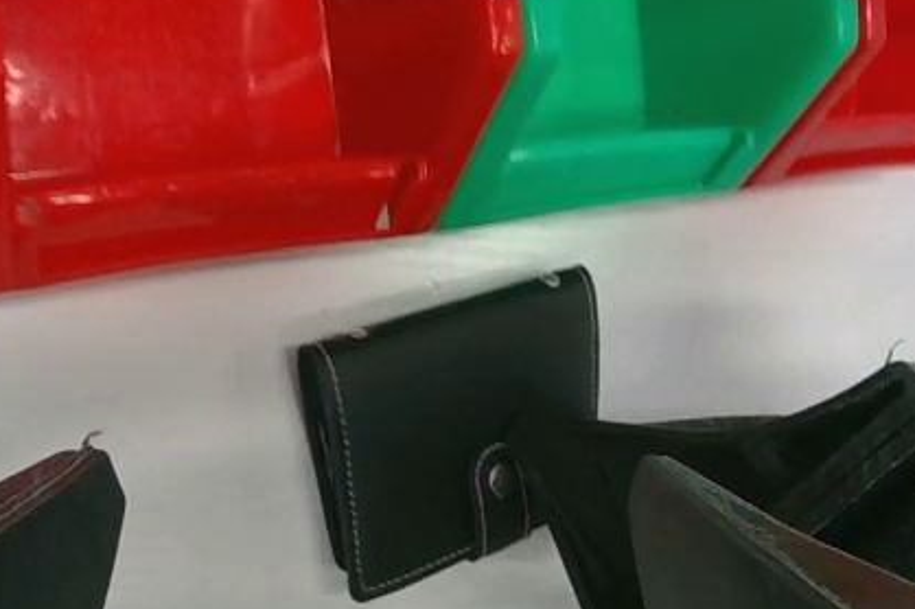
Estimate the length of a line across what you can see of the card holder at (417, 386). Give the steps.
Physical span: about 7.9 cm
Edge pixels: (431, 310), (500, 548)
Apparent span = sqrt((500 - 431)^2 + (548 - 310)^2) = 248 px
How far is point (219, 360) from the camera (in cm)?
26.4
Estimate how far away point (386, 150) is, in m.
0.253
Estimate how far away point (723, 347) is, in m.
0.366
